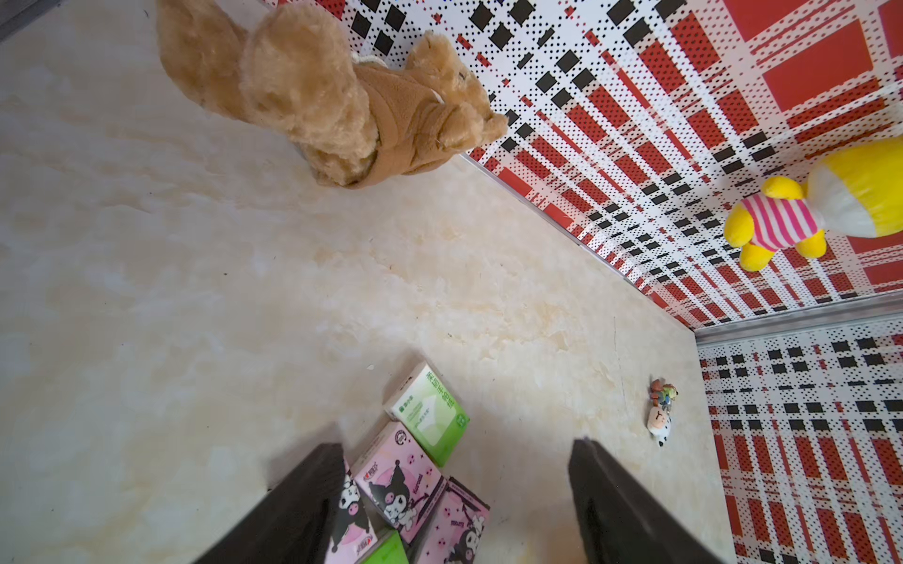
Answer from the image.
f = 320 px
Question: Determine how far the end effector tips are from the green pack at (421, 404). (Unit: centimeters)
Answer: 21.0

Question: quick check: the pink pack at (396, 474) left or right of the tool tip
Answer: left

Question: My fingers need to get to the brown plush bear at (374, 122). Left or right, up or down, forward or back, by how much each (centimeters)? Positive means right and down and forward.
Answer: [-6.7, -7.8, 23.1]

Question: In camera terms, does the TCP go up or down to point at the pink pack at (396, 474)?
Answer: down

